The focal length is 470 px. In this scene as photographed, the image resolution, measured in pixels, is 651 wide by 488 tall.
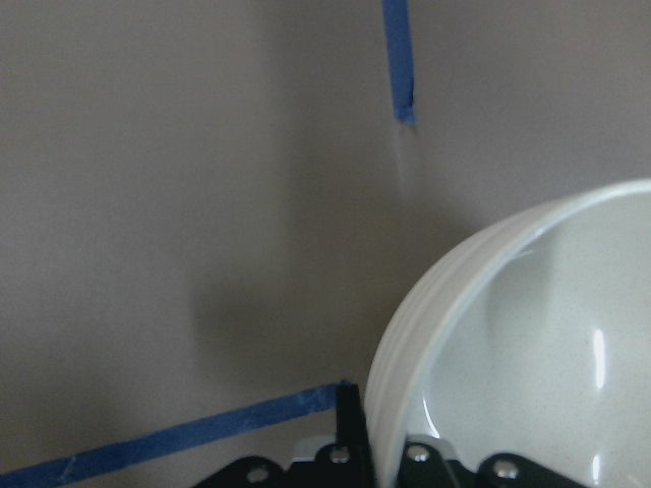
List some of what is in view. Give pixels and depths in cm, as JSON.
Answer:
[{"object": "bowl", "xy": [529, 337], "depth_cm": 18.1}]

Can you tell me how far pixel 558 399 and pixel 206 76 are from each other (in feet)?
0.581

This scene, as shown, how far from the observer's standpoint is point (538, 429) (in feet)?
0.609

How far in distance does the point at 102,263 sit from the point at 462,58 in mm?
150

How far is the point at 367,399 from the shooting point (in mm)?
138

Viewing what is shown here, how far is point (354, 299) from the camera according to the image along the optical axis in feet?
0.595

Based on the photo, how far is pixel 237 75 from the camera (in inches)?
6.27

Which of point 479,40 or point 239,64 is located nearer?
point 239,64

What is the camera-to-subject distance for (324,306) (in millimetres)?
178

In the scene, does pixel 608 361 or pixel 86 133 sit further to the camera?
pixel 608 361

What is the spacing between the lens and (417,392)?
0.112 meters

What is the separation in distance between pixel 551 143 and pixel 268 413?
15.8cm

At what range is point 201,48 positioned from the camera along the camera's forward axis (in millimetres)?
155

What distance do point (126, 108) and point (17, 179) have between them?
0.040 m

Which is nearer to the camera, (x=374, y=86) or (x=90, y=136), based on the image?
(x=90, y=136)

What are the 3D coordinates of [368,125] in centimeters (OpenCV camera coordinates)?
(1.5, -4.4, 17.4)

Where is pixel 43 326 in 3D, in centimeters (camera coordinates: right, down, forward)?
(-9.3, 2.6, 15.3)

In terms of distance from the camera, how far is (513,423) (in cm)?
18.6
